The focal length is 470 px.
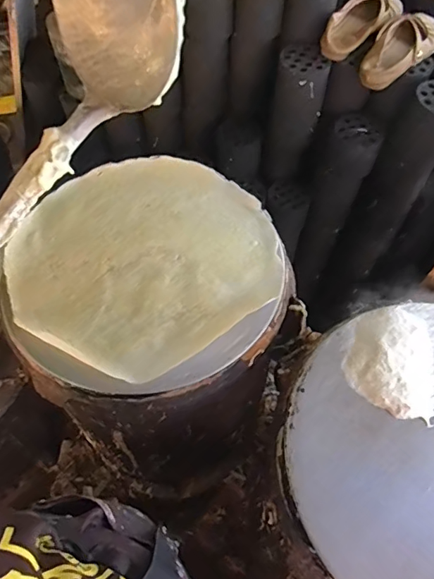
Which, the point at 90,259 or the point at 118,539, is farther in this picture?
the point at 90,259

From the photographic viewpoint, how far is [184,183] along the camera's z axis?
728mm

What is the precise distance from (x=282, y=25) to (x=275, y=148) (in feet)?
0.77

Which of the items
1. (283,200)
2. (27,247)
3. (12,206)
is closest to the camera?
(12,206)

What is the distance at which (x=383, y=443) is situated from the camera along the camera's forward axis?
506 millimetres

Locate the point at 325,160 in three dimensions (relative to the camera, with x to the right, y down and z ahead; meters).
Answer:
(0.230, -0.274, 1.025)

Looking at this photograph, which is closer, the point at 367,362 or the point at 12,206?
the point at 12,206

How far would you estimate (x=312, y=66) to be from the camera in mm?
933

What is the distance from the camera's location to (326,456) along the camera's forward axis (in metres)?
0.50

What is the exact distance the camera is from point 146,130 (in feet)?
3.83

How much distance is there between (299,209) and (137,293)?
1.901ft

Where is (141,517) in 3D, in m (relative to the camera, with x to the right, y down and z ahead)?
(-0.080, 0.240, 0.487)

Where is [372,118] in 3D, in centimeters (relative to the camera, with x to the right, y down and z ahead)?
(31.6, -34.6, 98.2)

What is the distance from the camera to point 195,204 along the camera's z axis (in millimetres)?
709

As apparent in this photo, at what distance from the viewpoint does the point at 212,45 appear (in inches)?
38.73

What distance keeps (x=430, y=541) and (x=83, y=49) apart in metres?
0.50

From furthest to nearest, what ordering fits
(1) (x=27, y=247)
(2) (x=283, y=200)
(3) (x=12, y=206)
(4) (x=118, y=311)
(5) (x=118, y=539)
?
(2) (x=283, y=200) → (1) (x=27, y=247) → (4) (x=118, y=311) → (5) (x=118, y=539) → (3) (x=12, y=206)

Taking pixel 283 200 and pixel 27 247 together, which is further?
pixel 283 200

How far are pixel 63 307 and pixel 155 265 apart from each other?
12.9cm

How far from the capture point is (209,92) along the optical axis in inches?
41.43

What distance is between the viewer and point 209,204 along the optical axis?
70.5cm

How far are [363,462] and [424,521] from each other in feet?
0.25

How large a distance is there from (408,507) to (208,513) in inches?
29.05
